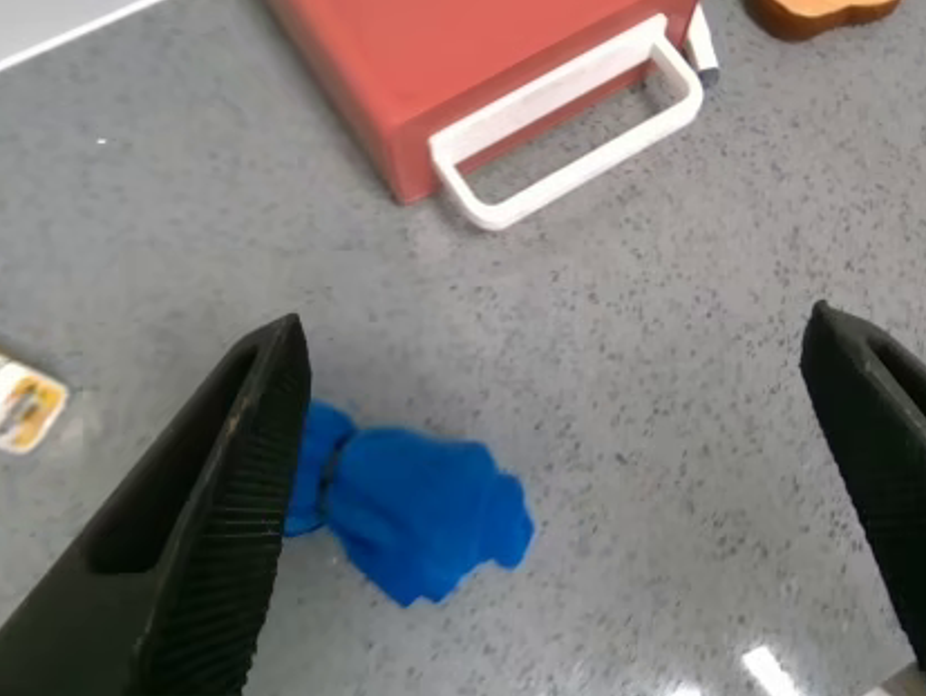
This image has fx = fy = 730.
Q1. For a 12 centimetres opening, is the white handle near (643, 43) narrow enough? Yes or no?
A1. Yes

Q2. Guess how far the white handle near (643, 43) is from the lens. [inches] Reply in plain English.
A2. The distance between the lens and the white handle near (643, 43) is 15.7 inches.

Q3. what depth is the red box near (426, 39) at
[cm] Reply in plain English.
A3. Along the camera's viewing axis, the red box near (426, 39) is 36.7 centimetres out.

